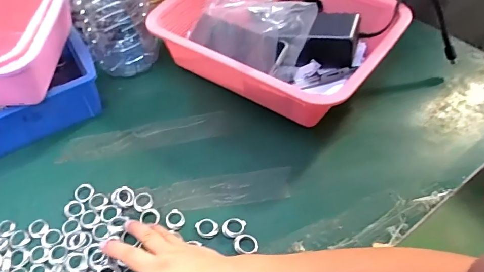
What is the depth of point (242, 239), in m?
0.398
